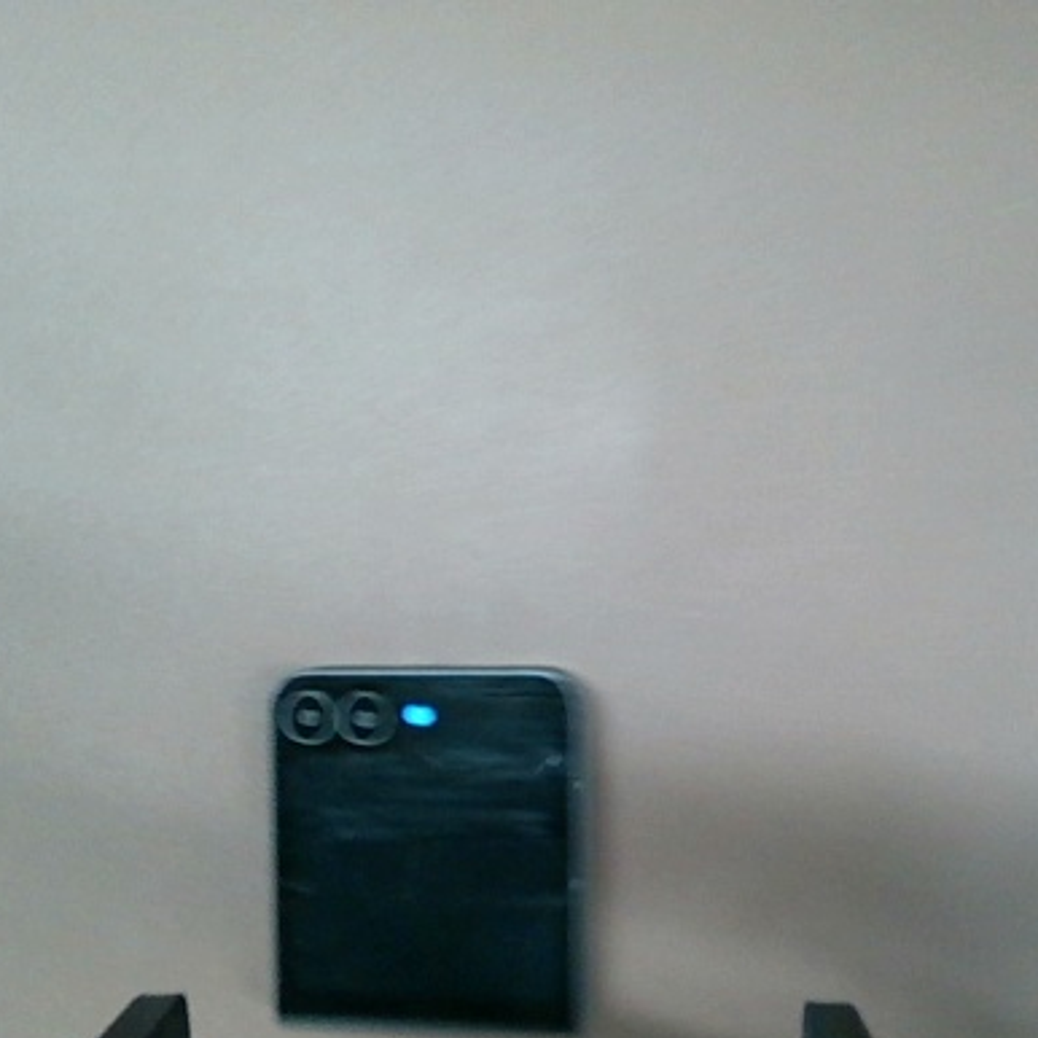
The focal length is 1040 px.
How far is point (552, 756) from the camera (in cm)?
23.9
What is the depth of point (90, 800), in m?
0.26
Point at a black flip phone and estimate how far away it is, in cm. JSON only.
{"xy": [426, 781], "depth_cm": 24.2}
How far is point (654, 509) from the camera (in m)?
0.24
